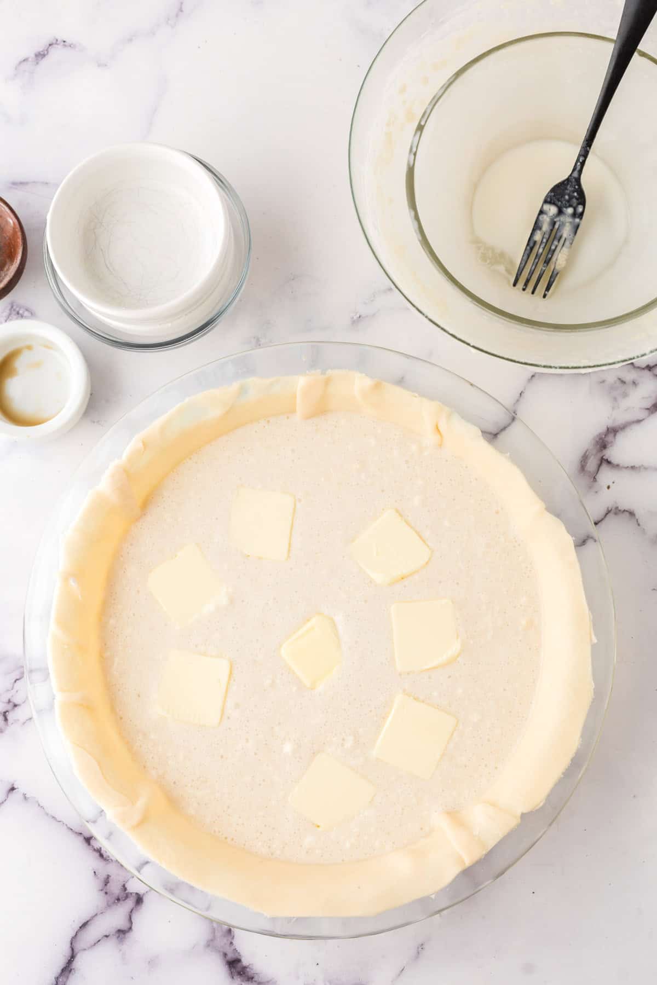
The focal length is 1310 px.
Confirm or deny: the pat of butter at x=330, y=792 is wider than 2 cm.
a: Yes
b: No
a
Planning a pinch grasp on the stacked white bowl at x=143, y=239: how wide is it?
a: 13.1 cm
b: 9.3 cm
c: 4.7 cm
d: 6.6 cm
b
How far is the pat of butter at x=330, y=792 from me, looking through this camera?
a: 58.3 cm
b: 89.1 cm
a
